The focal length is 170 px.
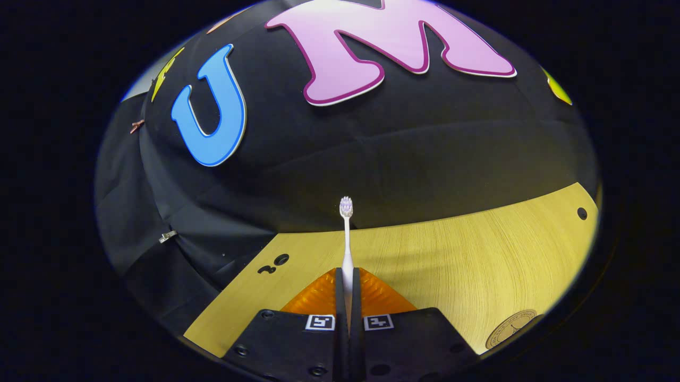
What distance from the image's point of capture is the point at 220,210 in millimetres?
496

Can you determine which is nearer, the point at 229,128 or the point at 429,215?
the point at 229,128

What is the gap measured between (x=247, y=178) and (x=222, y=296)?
403 mm

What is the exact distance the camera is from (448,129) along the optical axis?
0.199 metres

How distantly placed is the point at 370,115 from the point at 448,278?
1.038 feet

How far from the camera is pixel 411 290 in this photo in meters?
0.223

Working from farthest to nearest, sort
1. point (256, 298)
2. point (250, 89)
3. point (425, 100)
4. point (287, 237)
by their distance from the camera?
point (287, 237) → point (256, 298) → point (250, 89) → point (425, 100)

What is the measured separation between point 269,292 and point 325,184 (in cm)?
31.6

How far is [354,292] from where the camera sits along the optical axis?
9.6 centimetres

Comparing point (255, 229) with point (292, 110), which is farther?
point (255, 229)

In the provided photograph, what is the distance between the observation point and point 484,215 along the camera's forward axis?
284 millimetres

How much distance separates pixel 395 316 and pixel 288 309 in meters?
0.058

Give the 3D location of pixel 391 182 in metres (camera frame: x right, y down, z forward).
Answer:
(0.091, -0.027, 0.296)

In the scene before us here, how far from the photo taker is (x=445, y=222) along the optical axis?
0.333 meters

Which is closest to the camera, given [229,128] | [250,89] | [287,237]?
[250,89]

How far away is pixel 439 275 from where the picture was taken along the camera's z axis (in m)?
0.225

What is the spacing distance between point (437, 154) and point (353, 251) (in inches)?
11.45

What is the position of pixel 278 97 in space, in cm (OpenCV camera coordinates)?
(-10.0, -17.7, 21.6)

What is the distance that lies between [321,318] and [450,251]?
0.297m

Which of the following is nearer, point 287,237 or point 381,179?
point 381,179

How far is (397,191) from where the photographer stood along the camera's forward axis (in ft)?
1.015

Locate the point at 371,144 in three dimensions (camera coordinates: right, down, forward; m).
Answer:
(0.047, -0.090, 0.251)

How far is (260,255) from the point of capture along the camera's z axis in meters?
0.480
